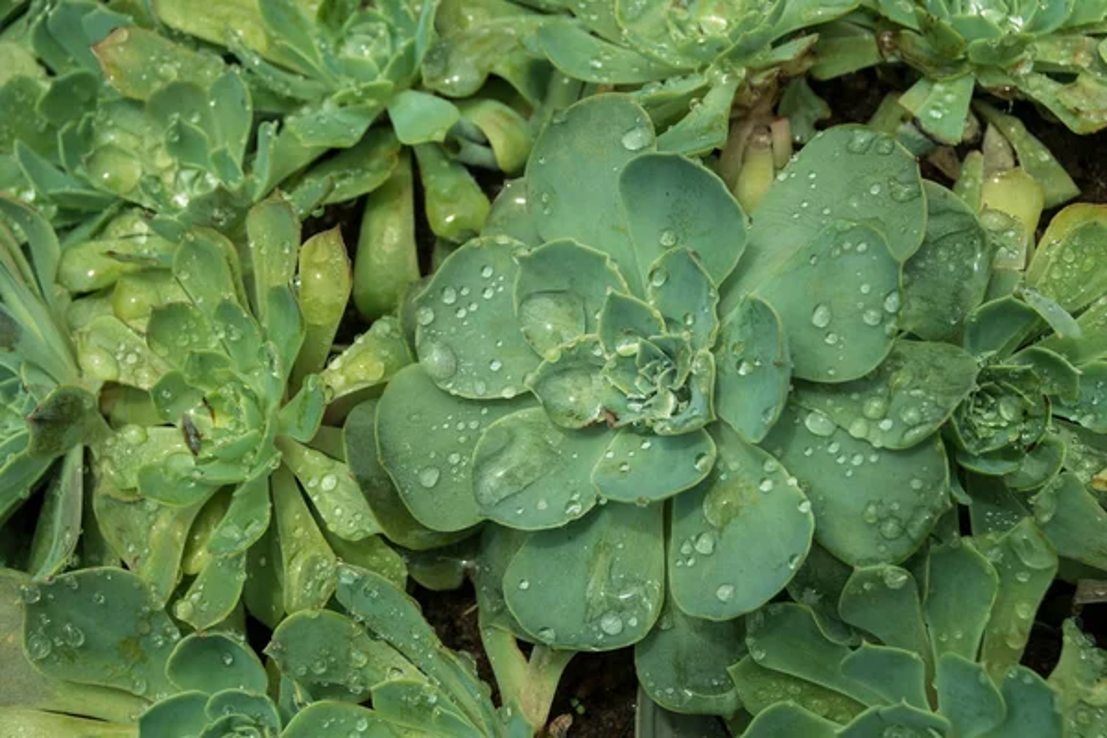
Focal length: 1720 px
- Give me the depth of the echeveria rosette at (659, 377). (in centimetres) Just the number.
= 40.8
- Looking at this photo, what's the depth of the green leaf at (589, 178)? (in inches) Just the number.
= 16.8
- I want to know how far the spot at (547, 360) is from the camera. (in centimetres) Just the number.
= 41.1
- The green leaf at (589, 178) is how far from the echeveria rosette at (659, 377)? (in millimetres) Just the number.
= 55
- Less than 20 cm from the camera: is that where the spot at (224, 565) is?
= no
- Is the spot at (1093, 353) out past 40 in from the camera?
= no
